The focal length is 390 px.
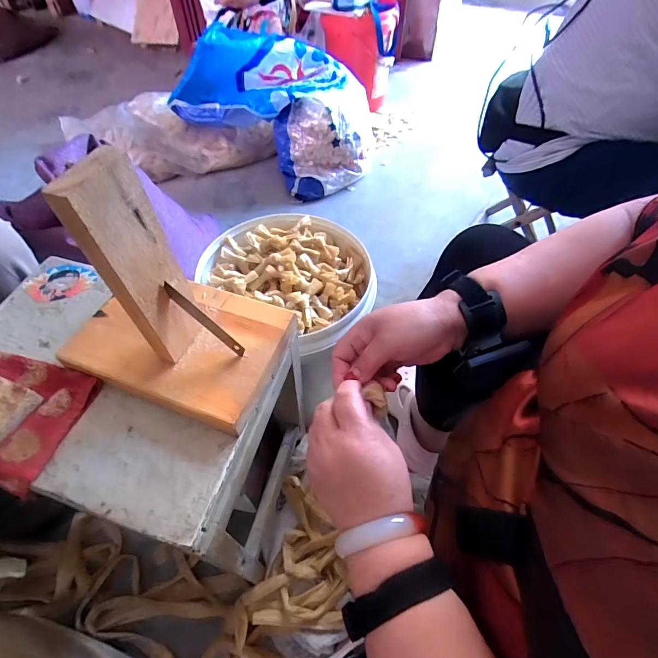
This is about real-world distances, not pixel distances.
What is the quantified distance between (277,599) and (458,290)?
566mm

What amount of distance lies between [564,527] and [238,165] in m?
1.493

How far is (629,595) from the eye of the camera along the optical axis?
163 mm

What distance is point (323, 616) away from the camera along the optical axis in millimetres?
594

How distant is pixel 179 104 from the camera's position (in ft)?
4.357

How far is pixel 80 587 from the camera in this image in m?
0.659

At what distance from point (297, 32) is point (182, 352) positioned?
1944 millimetres

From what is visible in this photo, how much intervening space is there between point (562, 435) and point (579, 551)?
0.061 meters

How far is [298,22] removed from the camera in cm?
168.3

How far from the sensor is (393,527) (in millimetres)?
278

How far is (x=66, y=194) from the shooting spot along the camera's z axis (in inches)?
9.09

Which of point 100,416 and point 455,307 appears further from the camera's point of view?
point 100,416

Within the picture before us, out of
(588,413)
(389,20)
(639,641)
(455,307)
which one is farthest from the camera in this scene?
(389,20)

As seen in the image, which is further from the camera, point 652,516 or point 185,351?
point 185,351

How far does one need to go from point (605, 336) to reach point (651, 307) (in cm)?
2.7

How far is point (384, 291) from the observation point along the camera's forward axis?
3.469ft

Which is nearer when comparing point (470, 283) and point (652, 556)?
point (652, 556)

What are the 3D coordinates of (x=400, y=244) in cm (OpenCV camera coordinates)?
(21.7, -25.9, 117.5)

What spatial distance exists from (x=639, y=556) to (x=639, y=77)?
80.4cm

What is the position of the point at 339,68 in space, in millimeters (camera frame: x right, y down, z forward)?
(34, -872, 1289)

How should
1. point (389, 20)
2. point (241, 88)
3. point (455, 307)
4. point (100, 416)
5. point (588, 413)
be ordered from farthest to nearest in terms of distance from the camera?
1. point (389, 20)
2. point (241, 88)
3. point (100, 416)
4. point (455, 307)
5. point (588, 413)

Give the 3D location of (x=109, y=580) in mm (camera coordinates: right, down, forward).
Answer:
(-386, 443, 679)

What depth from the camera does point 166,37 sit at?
6.861 feet
